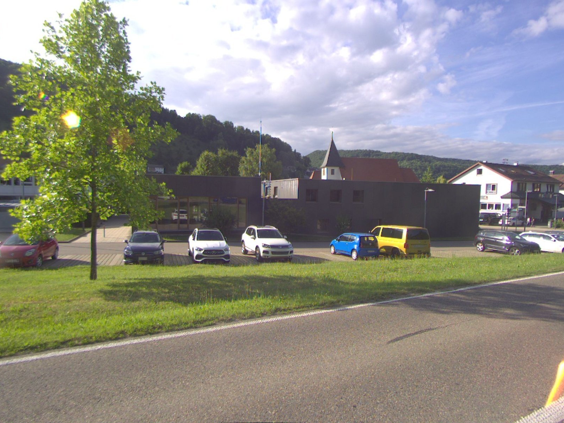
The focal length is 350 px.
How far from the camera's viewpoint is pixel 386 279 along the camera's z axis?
8.55 meters

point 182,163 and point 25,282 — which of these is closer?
point 25,282

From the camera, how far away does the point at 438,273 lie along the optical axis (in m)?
10.0

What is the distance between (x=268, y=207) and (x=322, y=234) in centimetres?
615

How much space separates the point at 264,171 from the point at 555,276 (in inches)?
2500

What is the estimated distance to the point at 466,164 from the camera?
6403 cm

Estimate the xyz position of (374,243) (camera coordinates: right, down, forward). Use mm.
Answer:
(5515, 1815, 20972)

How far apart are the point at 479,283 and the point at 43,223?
31.8 feet

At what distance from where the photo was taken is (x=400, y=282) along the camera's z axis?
773cm

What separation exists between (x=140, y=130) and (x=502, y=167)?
68.5 metres

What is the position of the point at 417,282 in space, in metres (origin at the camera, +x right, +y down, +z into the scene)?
(2.91, 1.47, 7.62)

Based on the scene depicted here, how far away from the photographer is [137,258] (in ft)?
51.5

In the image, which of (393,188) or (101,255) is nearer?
(101,255)

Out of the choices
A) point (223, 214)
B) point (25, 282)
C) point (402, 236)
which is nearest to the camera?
point (25, 282)

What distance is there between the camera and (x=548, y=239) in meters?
27.1

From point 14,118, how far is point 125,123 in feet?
8.73

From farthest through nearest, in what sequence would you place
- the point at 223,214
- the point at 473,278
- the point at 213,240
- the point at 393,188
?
the point at 393,188 → the point at 223,214 → the point at 213,240 → the point at 473,278

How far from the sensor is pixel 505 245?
2539 centimetres

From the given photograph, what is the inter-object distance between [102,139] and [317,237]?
23507mm

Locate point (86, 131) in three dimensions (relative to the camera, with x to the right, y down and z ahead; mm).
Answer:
(-4773, -1878, 8272)

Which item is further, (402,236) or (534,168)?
(534,168)

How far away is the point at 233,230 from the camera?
30768mm

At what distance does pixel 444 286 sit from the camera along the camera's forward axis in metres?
7.38
